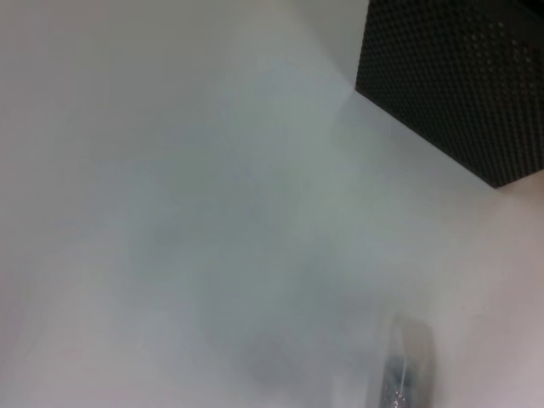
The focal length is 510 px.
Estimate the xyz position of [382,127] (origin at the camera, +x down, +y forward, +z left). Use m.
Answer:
(-0.032, 0.215, -0.044)

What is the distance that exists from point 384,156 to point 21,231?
0.158m

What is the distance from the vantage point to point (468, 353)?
20.2 cm

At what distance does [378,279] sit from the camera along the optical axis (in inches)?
8.21

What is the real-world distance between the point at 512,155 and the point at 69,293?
18.1 cm

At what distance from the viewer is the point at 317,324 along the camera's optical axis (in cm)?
20.8

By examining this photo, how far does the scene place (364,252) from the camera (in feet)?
0.689

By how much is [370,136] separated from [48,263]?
147mm

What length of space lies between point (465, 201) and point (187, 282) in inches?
4.67

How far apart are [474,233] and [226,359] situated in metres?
0.112

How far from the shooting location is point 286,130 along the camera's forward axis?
219 millimetres

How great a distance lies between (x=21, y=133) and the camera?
0.229 meters

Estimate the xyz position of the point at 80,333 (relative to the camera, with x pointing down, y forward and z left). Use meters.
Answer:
(0.054, 0.217, 0.082)

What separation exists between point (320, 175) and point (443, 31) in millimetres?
87

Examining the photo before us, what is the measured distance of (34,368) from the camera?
0.217 m

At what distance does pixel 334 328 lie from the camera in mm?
208

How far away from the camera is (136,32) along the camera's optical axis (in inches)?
9.02

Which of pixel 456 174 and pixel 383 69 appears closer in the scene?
pixel 383 69

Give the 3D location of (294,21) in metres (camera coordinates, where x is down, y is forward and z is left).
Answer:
(-0.079, 0.224, -0.007)

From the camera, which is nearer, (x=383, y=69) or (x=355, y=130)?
(x=383, y=69)
